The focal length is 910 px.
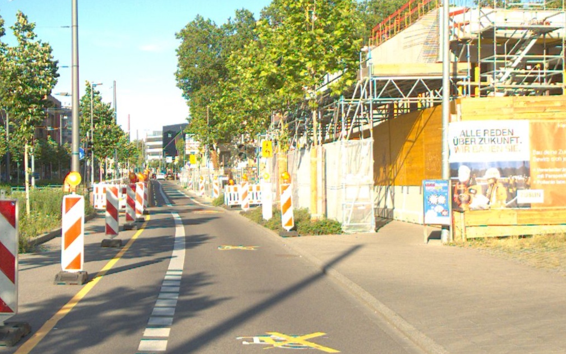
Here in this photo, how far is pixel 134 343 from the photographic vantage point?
26.3 feet

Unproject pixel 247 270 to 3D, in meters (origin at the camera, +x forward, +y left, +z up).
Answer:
(14.65, 0.59, -1.44)

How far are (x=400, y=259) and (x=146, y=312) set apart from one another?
648 cm

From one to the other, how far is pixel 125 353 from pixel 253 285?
16.5 feet

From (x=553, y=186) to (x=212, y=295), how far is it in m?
9.71

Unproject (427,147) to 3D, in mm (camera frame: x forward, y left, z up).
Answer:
(24983, -3937, 769)

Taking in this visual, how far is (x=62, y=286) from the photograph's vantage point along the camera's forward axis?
1209 centimetres

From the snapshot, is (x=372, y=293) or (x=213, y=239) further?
(x=213, y=239)

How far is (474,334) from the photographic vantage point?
860 cm

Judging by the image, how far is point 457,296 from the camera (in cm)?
1097

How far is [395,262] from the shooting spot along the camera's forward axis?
14951mm

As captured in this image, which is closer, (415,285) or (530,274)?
(415,285)

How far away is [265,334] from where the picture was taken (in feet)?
28.6

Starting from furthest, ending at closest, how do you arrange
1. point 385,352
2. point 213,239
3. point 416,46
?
1. point 416,46
2. point 213,239
3. point 385,352

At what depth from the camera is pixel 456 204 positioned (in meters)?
18.8

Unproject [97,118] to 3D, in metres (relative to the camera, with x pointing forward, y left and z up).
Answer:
(50.65, 10.48, 3.14)

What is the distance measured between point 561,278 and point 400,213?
1499 centimetres

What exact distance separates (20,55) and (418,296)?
1885 cm

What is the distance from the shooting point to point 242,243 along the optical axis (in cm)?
2020

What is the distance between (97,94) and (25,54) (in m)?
24.2

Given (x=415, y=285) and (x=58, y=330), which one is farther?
(x=415, y=285)

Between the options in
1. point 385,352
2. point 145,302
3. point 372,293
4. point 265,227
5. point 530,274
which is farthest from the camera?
point 265,227

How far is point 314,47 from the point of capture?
24.7 m
